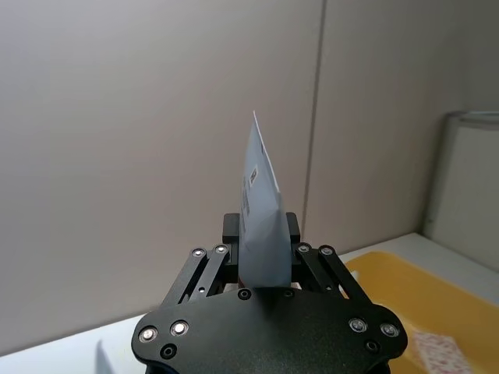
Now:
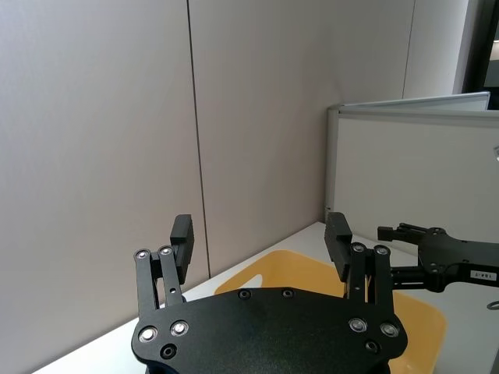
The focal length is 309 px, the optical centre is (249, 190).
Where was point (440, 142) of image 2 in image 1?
out of view
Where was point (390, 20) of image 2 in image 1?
out of view
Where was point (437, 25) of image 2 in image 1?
out of view
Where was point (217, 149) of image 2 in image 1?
[328, 145]
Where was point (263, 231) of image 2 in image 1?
[356, 231]
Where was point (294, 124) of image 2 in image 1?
[408, 127]
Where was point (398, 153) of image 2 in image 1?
out of view
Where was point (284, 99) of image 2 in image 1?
[402, 101]
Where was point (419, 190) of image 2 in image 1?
out of view
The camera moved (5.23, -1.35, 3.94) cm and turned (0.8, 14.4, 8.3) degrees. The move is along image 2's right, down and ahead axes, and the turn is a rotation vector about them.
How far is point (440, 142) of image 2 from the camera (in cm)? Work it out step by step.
Same point in image 1: out of view, so can't triangulate
Depth by eye ≈ 67.2 cm
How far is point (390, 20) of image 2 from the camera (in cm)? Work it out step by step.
Same point in image 1: out of view, so can't triangulate
Depth by eye ≈ 93.7 cm
